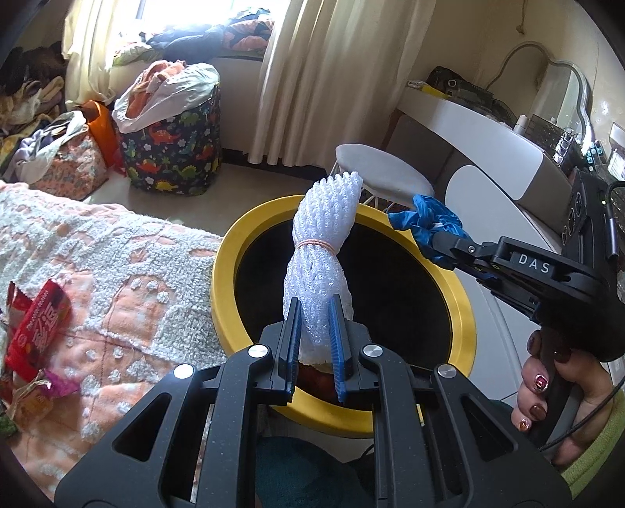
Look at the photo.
* **camera-to-point (x=316, y=222) distance:** 16.0 cm.
* **point (x=303, y=254) or point (x=174, y=128) farther away:** Point (x=174, y=128).
* **more distant of point (x=161, y=126) / point (x=310, y=271):** Point (x=161, y=126).
* **closer to camera (point (x=441, y=260) vs point (x=319, y=149)):** Point (x=441, y=260).
